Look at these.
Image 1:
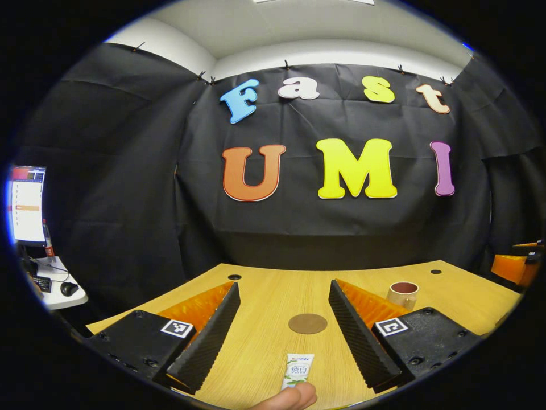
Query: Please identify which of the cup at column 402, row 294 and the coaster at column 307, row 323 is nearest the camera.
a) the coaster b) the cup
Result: b) the cup
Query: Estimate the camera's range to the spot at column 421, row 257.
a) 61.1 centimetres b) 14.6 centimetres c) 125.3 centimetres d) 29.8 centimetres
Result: a) 61.1 centimetres
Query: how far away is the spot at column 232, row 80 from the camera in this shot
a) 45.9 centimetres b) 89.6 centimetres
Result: b) 89.6 centimetres
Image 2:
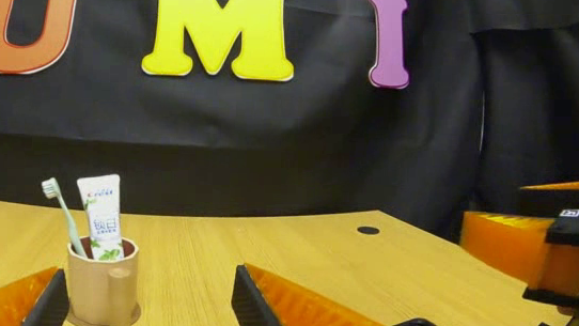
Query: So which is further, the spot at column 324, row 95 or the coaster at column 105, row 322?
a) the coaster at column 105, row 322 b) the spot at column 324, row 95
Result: b) the spot at column 324, row 95
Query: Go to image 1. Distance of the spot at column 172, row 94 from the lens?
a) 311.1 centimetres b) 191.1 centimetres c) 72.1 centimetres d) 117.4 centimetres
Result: c) 72.1 centimetres
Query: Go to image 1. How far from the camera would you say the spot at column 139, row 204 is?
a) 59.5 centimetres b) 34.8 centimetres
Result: a) 59.5 centimetres
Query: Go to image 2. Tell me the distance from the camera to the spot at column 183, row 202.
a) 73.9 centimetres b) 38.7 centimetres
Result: a) 73.9 centimetres
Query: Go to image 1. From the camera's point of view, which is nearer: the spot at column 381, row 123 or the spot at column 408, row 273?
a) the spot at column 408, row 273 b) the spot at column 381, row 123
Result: a) the spot at column 408, row 273
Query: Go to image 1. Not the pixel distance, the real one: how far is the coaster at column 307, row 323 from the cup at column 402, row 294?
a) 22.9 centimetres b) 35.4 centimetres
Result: a) 22.9 centimetres
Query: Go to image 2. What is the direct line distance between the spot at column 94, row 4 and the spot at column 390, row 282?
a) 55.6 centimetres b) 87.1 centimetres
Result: b) 87.1 centimetres
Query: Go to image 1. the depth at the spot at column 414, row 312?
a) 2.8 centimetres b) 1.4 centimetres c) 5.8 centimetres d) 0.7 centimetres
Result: c) 5.8 centimetres
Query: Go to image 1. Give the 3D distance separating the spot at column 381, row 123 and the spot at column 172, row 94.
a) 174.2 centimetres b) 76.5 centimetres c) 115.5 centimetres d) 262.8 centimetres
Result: c) 115.5 centimetres
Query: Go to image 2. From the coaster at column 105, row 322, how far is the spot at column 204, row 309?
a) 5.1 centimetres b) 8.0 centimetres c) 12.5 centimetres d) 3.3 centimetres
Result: c) 12.5 centimetres
